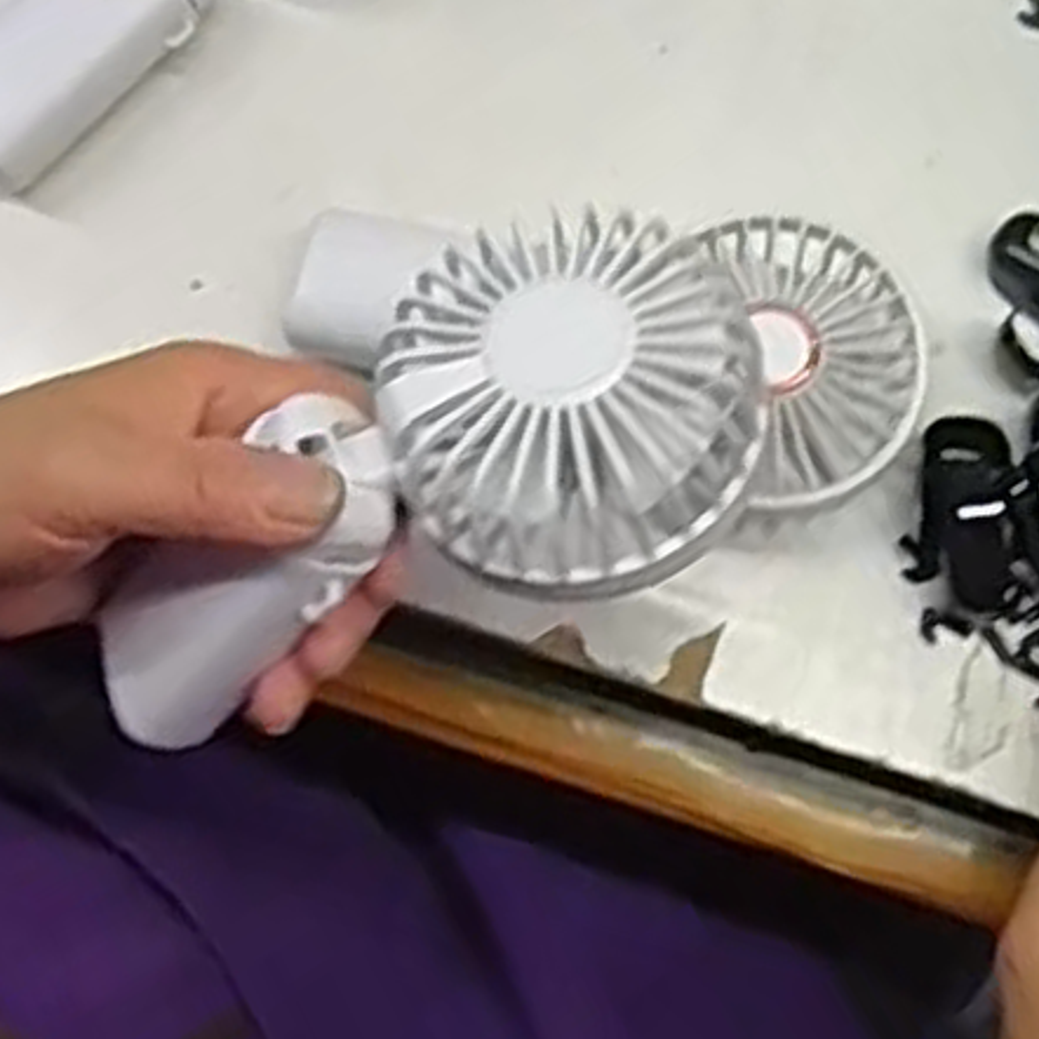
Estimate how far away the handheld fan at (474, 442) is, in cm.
35.0
